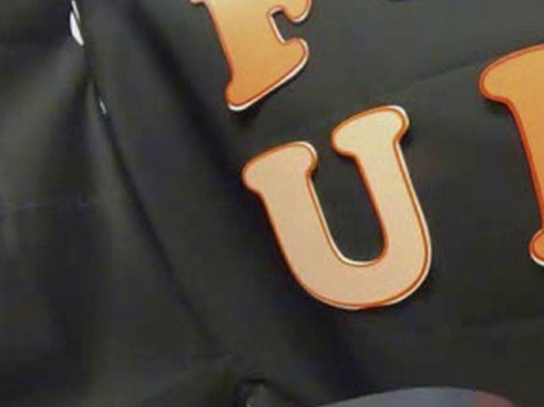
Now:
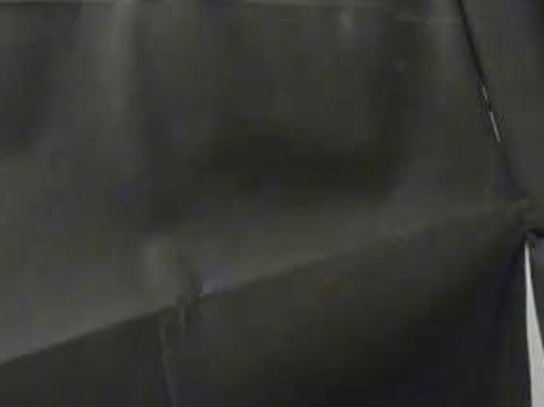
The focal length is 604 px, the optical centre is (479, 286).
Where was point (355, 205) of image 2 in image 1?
[54, 401]
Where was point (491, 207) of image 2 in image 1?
[194, 370]
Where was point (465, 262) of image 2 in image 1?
out of view
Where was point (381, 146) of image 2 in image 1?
[66, 338]
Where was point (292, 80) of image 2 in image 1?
out of view
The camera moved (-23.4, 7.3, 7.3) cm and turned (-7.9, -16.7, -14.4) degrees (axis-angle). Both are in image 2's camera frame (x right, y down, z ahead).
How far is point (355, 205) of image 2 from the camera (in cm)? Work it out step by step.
Same point in image 1: (54, 401)
Lens distortion: too large to triangulate
Depth by eye ≈ 79.0 cm
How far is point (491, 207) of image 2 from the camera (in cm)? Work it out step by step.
Same point in image 1: (194, 370)
Lens distortion: too large to triangulate
Depth by eye ≈ 102.1 cm
